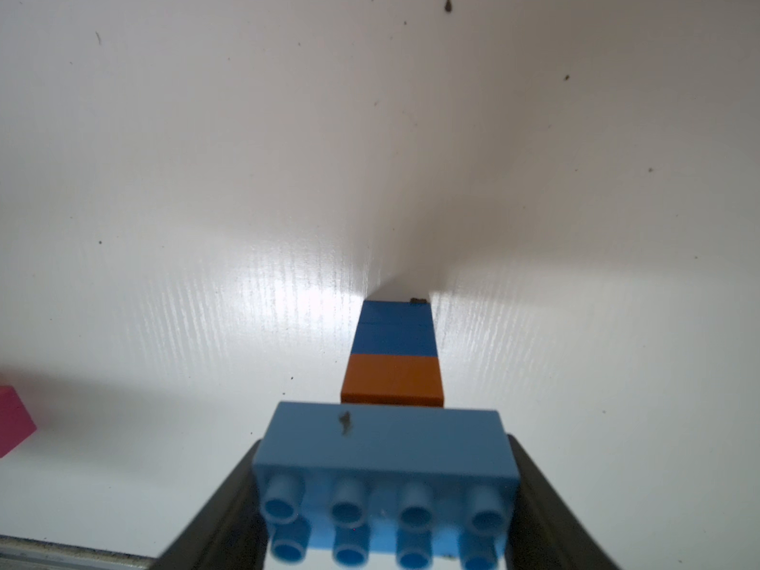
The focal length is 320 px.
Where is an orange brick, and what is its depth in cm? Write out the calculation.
Location: (401, 381)
Edges: (344, 378), (441, 382)
Size in the image = sqrt((441 - 344)^2 + (382 - 378)^2) = 97 px
Actual size: about 3.0 cm
Distance = focal length * actual size / size in the image = 320 * 3.0 / 97 = 9.9 cm
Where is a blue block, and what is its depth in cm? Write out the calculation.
Location: (392, 479)
Edges: (257, 482), (516, 491)
Size in the image = sqrt((516 - 257)^2 + (491 - 482)^2) = 259 px
Actual size: about 5.9 cm
Distance = focal length * actual size / size in the image = 320 * 5.9 / 259 = 7.3 cm
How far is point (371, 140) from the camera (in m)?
0.128
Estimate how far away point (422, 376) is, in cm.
10.3
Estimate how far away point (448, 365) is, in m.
0.161
